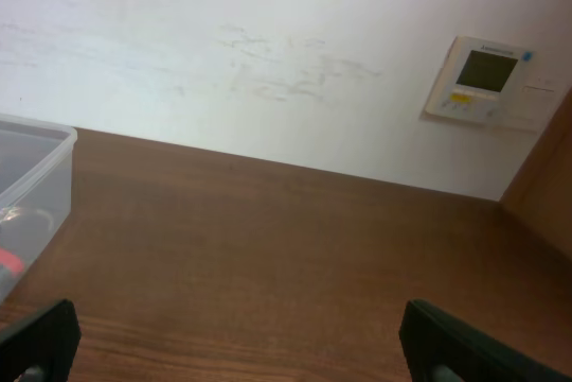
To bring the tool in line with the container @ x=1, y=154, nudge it left.
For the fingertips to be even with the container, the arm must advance two hundred seventy-two millimetres.
